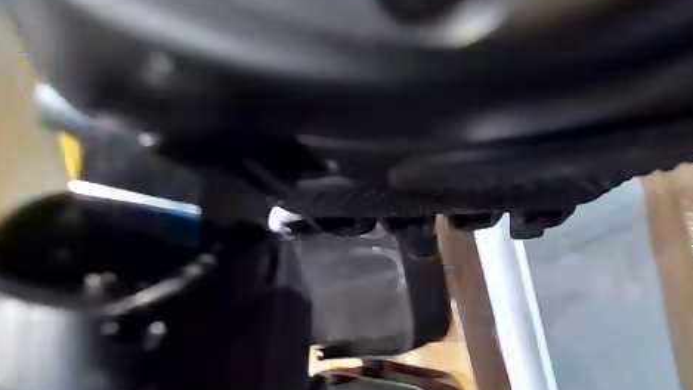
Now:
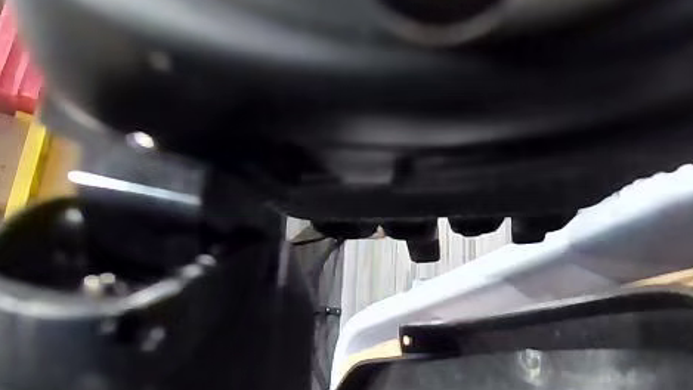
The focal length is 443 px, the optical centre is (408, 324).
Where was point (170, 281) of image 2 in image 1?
on the gripper
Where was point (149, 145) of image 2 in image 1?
moved
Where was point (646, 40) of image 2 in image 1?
on the gripper
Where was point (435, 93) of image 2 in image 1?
on the gripper
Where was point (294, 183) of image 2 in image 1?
on the gripper
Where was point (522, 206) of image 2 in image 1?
on the gripper
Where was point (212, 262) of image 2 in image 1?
on the gripper
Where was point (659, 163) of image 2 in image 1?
on the gripper
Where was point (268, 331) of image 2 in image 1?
on the gripper
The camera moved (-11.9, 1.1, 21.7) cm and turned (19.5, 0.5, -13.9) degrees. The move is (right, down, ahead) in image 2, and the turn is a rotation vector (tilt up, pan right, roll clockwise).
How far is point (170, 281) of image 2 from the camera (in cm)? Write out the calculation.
Same point in image 1: it moves with the camera, so can't triangulate
Estimated depth: about 4.8 cm
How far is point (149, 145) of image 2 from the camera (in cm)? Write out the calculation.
Same point in image 1: it moved, so can't triangulate
Estimated depth: about 5.3 cm
